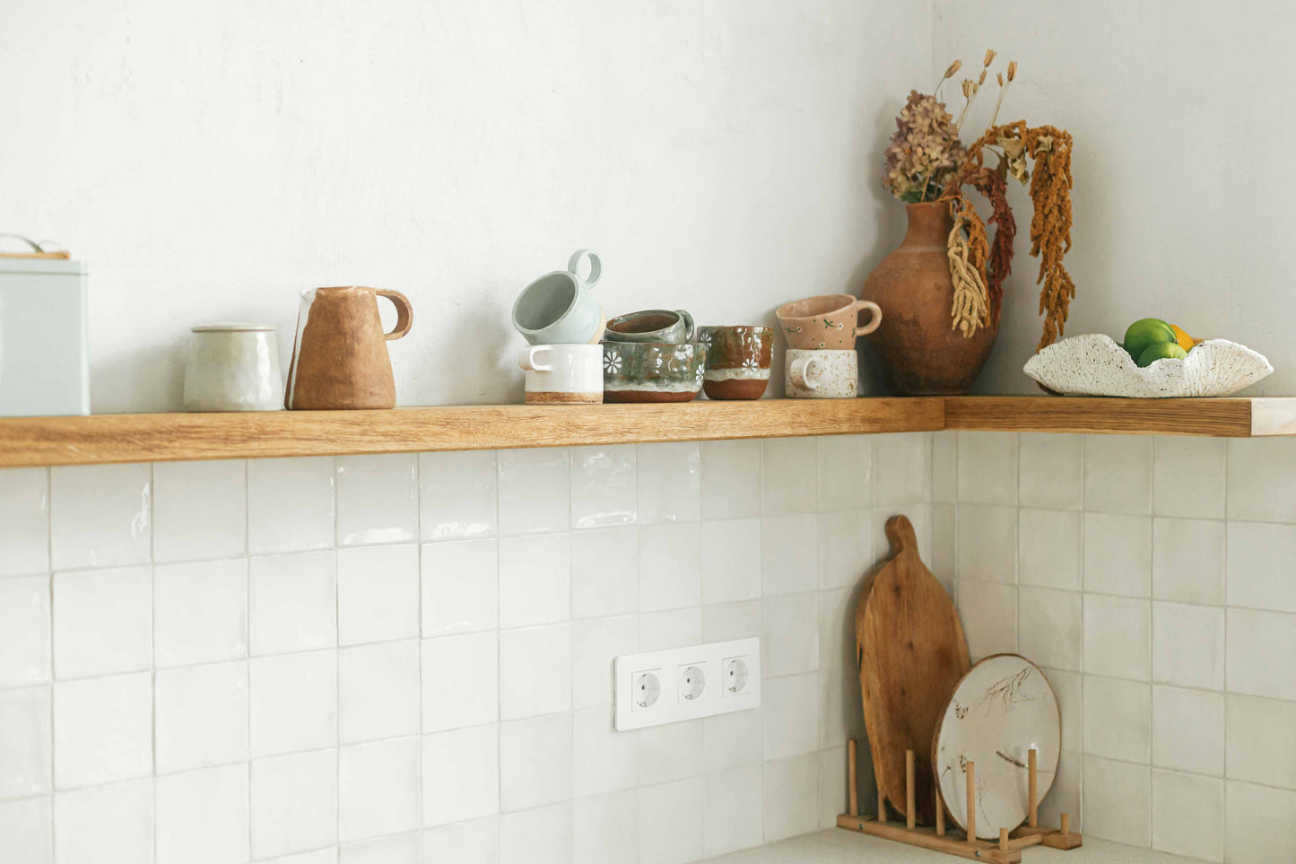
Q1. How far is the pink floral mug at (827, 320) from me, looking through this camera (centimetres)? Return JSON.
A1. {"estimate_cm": 207.2}

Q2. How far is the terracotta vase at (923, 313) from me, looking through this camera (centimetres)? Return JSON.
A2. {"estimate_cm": 213.7}

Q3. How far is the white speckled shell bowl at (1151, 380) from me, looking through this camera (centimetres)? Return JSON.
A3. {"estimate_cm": 193.3}

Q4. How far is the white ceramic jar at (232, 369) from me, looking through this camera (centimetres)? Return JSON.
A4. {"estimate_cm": 167.8}

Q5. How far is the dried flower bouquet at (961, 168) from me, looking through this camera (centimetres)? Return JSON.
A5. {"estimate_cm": 216.2}

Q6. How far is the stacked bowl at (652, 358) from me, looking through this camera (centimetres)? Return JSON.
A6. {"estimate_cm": 189.2}

